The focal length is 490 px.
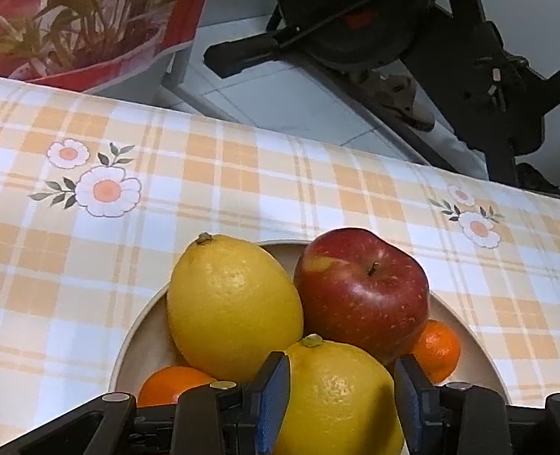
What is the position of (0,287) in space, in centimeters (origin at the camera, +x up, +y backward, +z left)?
(-2.7, -20.9, 13.7)

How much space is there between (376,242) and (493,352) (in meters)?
0.127

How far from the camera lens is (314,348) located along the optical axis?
6.92 inches

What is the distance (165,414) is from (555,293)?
13.25 inches

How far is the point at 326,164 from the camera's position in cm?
34.9

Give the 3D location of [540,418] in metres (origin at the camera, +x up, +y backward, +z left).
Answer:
(-0.041, -0.087, -0.054)

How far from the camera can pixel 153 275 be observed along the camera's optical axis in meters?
0.243

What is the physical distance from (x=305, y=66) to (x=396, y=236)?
1.131 metres

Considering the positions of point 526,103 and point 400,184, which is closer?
point 400,184

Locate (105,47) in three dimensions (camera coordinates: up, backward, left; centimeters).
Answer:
(28.5, -70.8, 28.4)

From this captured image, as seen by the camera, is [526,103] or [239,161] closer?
[239,161]

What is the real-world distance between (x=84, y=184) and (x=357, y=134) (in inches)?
41.73

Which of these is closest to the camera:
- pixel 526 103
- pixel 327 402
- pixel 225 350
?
pixel 327 402

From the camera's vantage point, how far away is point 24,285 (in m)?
0.215

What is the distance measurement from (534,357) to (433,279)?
0.292ft

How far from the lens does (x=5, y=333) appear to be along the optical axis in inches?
7.74

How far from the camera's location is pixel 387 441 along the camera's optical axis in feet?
0.493

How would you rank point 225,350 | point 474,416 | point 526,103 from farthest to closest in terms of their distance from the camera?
point 526,103 > point 225,350 > point 474,416

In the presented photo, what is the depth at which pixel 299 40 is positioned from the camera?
1.285 metres

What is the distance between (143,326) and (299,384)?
74 millimetres

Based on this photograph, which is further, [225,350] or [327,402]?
[225,350]

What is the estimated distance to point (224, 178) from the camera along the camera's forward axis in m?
0.304

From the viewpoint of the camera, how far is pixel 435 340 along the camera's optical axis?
22.7cm
